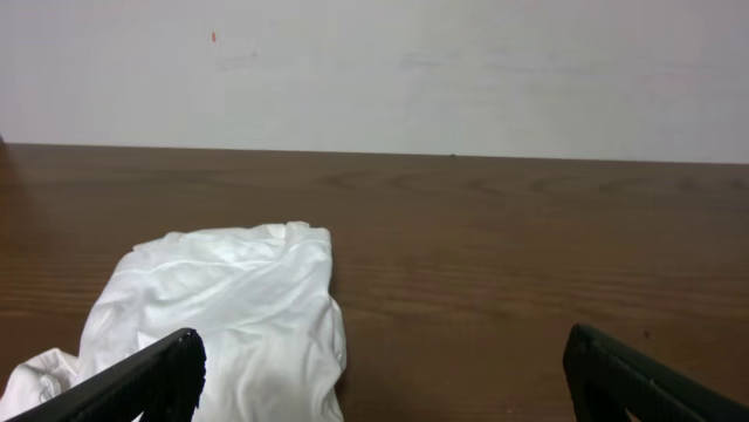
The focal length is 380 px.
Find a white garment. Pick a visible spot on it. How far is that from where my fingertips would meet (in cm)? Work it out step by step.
Where the fingertips would meet: pixel (373, 346), depth ≈ 9.5 cm
White garment: pixel (225, 281), depth ≈ 28.1 cm
Ahead = object depth - fingertip depth = 28.1 - 9.5 = 18.6 cm
Right of the fingertips ≈ -11.2 cm
Down from the fingertips ≈ 1.8 cm
Total distance = √(ahead² + right² + down²) = √(18.6² + (-11.2)² + 1.8²) = 21.8 cm
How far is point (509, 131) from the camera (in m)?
0.610
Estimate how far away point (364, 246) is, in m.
0.406
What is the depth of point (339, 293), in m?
0.344
